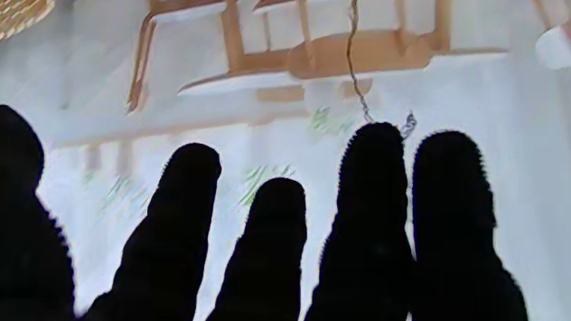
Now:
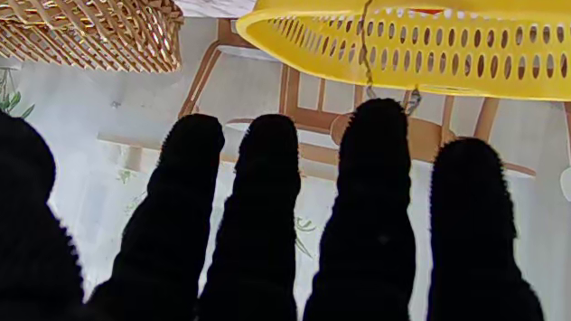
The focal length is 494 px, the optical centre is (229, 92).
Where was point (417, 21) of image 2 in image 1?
out of view
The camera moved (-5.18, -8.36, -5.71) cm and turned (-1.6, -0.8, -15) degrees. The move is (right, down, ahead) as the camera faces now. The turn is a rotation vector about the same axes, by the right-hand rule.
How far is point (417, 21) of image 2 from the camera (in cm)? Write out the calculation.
Same point in image 1: out of view, so can't triangulate
Estimated depth: about 29.5 cm
